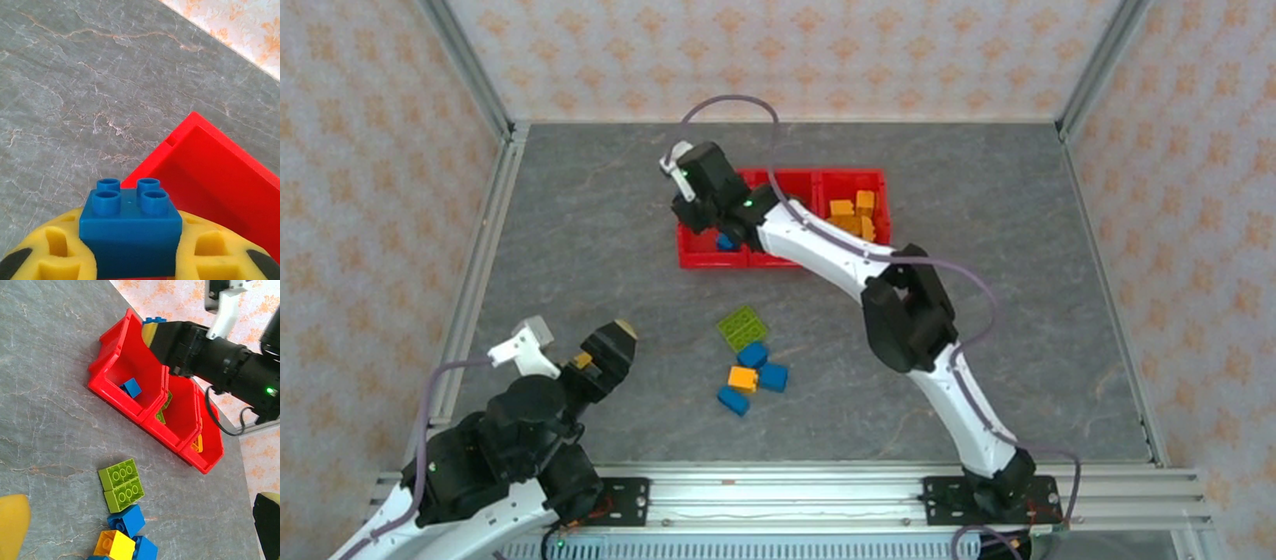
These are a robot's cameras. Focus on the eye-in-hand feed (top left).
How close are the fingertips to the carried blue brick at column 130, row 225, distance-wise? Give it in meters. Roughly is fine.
Distance is 0.03 meters.
